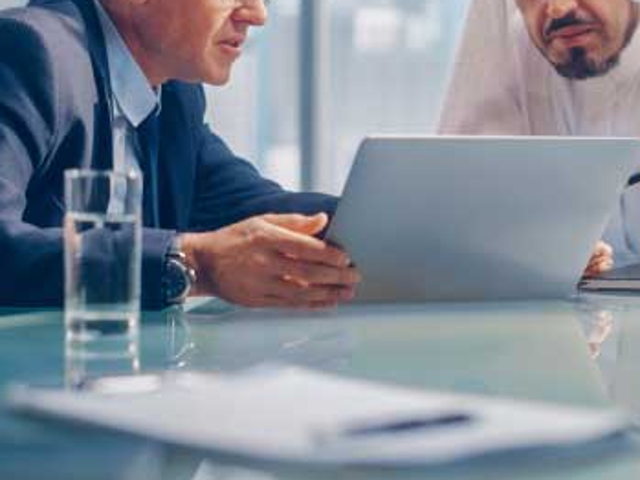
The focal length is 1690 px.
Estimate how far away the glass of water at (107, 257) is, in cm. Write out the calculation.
Edge pixels: (97, 170), (97, 343)
True size ≈ 14.2 cm
Size in pixels = 343 - 170 = 173 px
Depth = focal length × true size / size in pixels = 1690 × 14.2 / 173 = 138.7 cm
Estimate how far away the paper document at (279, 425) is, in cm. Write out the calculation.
Edge pixels: (18, 414), (618, 414)
True size ≈ 36.0 cm
Size in pixels = 618 - 18 = 600 px
Depth = focal length × true size / size in pixels = 1690 × 36.0 / 600 = 101.4 cm
